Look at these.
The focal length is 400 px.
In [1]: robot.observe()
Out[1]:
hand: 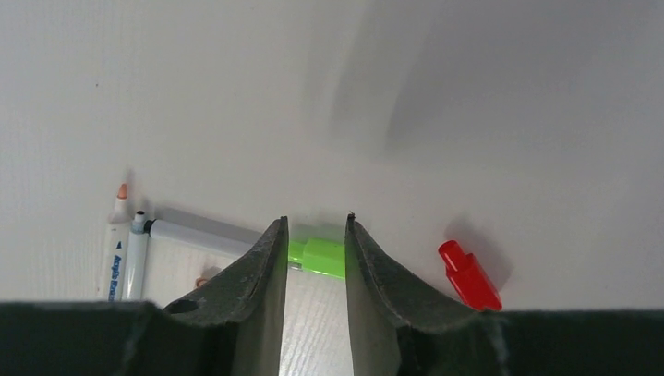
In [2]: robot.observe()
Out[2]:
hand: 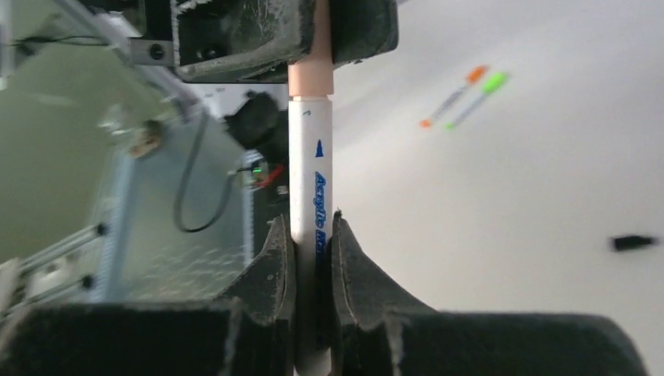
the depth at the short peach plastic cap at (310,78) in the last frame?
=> 10.9 centimetres
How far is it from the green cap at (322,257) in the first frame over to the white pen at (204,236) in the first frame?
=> 6.3 centimetres
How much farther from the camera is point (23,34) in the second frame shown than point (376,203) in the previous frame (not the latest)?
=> 57.2 centimetres
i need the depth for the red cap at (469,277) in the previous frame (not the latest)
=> 16.8 centimetres
